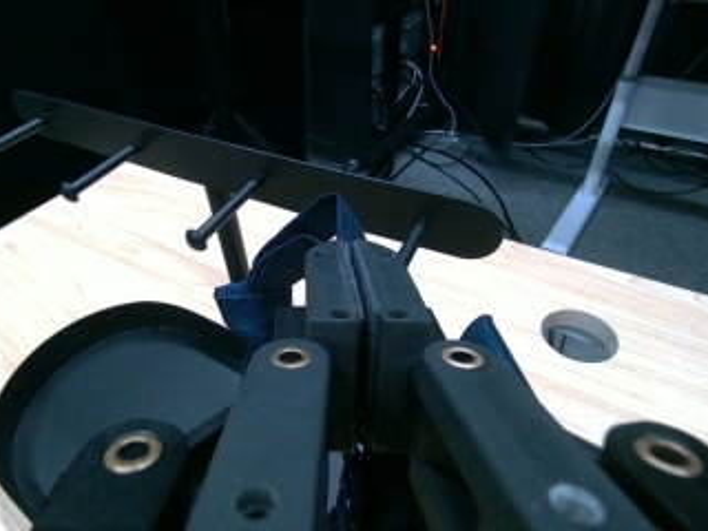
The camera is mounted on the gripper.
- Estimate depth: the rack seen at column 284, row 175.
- Along the camera's viewing axis, the rack seen at column 284, row 175 is 17.9 centimeters out.
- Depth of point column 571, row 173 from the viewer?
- The camera is separated from point column 571, row 173 by 167.8 centimeters.
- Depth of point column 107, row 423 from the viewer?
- Point column 107, row 423 lies at roughly 30.6 centimeters from the camera.
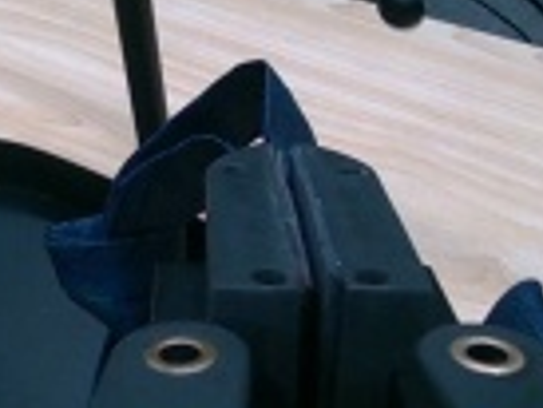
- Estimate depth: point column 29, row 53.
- Along the camera's viewing axis, point column 29, row 53 is 48.1 centimeters out.
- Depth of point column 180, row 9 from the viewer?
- The camera is separated from point column 180, row 9 by 50.7 centimeters.
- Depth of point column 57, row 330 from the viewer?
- Point column 57, row 330 lies at roughly 32.7 centimeters from the camera.
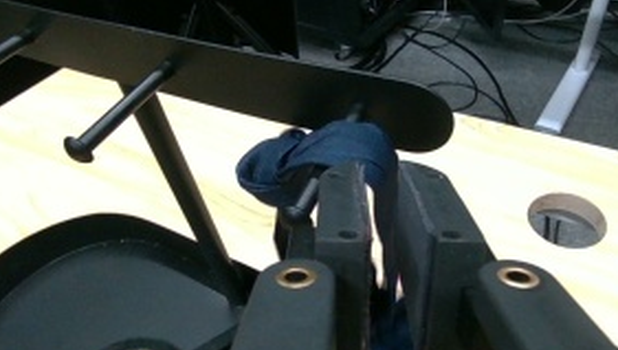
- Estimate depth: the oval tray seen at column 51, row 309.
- Along the camera's viewing axis, the oval tray seen at column 51, row 309 is 32.0 centimeters out.
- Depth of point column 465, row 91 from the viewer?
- The camera is separated from point column 465, row 91 by 146.0 centimeters.
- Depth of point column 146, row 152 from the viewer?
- Point column 146, row 152 lies at roughly 43.2 centimeters from the camera.
